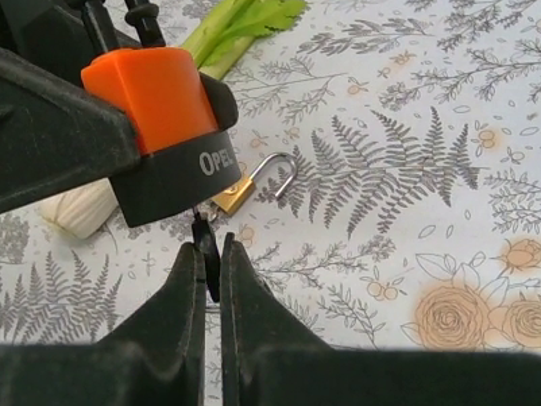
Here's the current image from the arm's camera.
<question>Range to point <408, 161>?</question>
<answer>~37.3 cm.</answer>
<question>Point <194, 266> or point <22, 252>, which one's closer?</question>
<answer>Point <194, 266>.</answer>
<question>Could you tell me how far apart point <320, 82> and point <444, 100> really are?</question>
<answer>~10.0 cm.</answer>
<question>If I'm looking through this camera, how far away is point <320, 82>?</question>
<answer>~43.3 cm.</answer>
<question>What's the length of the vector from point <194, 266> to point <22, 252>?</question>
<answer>~43.5 cm.</answer>
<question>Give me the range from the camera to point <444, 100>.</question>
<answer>~38.1 cm.</answer>
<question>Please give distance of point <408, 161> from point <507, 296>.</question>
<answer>~10.9 cm.</answer>
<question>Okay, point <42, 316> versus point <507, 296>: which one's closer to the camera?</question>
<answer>Point <507, 296>.</answer>
